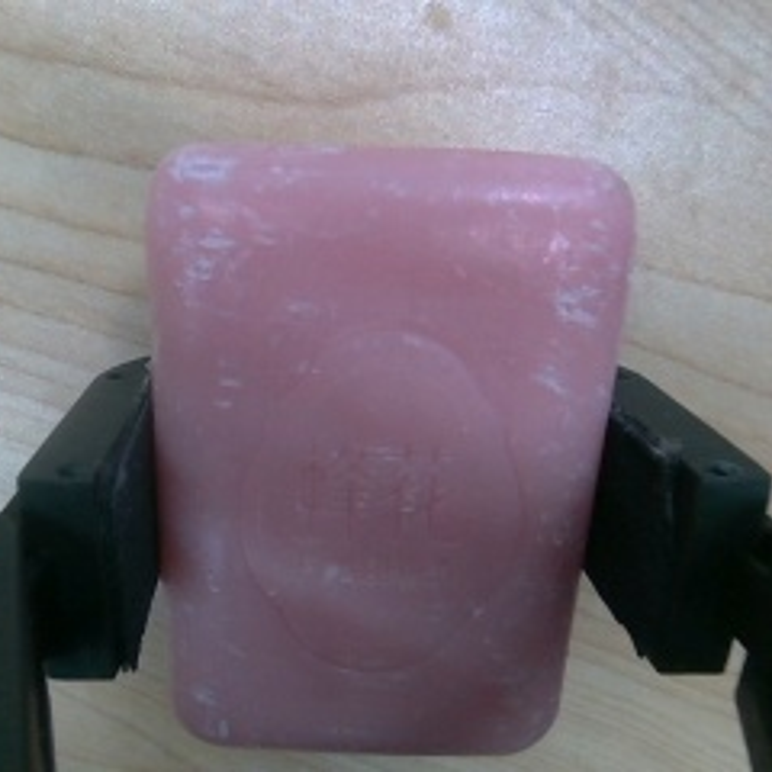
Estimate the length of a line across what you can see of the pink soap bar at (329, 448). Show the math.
Actual size ~ 4.6 cm
Edge pixels: (160, 445), (597, 455)
Size in the image = sqrt((597 - 160)**2 + (455 - 445)**2) = 437 px
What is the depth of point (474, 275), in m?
0.066
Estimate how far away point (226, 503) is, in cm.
7.4
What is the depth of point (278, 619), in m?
0.076
